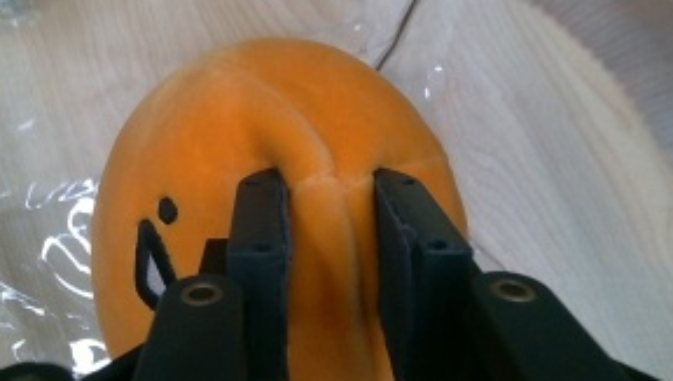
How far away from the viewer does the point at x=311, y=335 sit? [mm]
roughly 98 mm

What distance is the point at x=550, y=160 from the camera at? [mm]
roughly 268 mm

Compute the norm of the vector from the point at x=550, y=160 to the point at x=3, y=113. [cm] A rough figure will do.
roughly 28 cm

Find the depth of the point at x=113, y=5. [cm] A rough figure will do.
roughly 25 cm

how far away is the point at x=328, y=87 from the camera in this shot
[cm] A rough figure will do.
roughly 12 cm

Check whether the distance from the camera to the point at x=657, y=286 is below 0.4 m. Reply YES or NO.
YES

